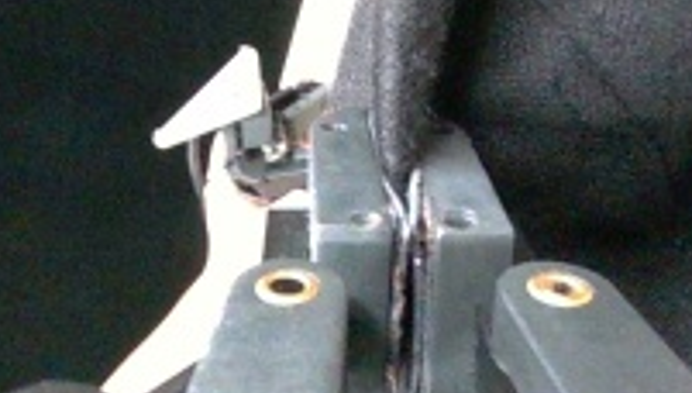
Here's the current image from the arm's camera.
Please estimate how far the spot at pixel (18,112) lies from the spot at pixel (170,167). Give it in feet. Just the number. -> 1.0
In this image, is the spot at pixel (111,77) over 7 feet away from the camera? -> no
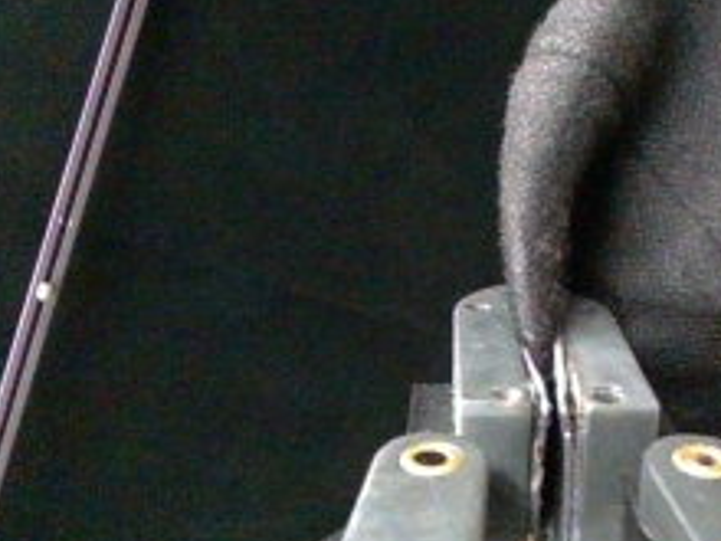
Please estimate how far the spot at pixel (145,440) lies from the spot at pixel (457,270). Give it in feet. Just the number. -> 2.0
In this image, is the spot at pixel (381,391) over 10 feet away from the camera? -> no
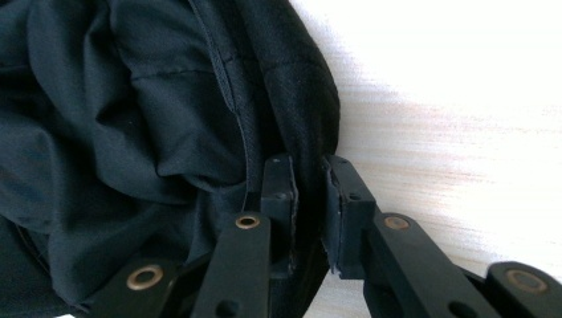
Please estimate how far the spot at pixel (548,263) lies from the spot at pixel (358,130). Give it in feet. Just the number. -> 0.3
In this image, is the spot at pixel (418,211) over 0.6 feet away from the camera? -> no
